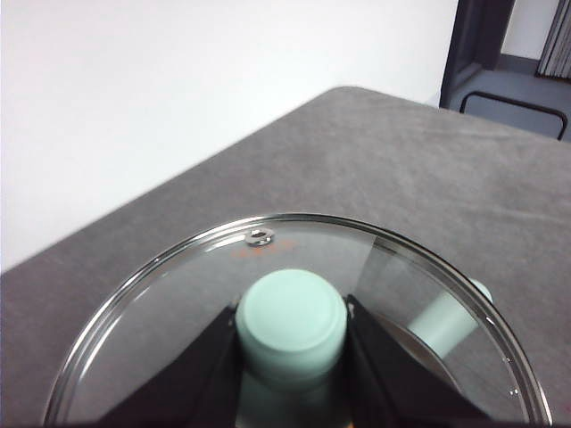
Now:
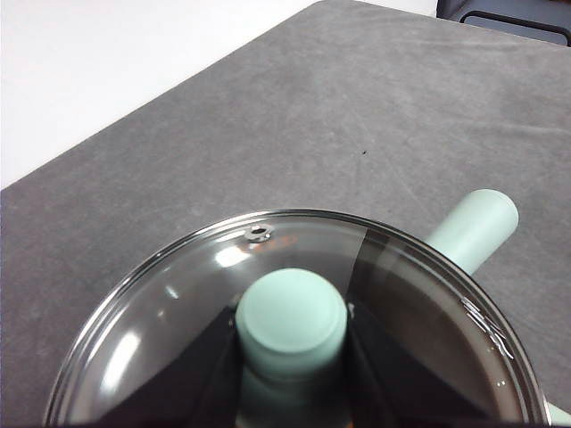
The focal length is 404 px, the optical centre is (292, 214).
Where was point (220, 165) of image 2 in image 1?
hidden
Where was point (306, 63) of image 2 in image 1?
[320, 144]
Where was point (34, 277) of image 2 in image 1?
[76, 326]
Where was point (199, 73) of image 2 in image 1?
[226, 148]
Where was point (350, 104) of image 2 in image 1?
[357, 183]
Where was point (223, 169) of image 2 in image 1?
hidden
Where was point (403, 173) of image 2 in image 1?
hidden
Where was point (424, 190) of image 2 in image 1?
hidden
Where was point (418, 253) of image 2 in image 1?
moved
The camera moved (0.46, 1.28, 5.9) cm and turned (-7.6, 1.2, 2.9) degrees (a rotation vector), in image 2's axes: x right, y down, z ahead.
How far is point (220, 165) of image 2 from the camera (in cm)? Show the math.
In image 1: hidden, so can't triangulate
Depth ≈ 44.3 cm
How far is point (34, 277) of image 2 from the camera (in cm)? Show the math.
In image 1: (76, 326)
Lens distortion: small
With the camera's turn undone = (76, 326) rotated by (7.6, -1.2, -2.9) degrees = (76, 282)
Shift in x = 76 - 34 = 42 px
Pixels from centre = 76 - 292 = -216 px
Depth = (focal length · move right - pixels from centre · move ahead) / shift = (404 · 0.46 - (-216) · 5.9) / 42 = (185.84 - (-1274.4)) / 42 = 1460.24 / 42 = 34.8 cm
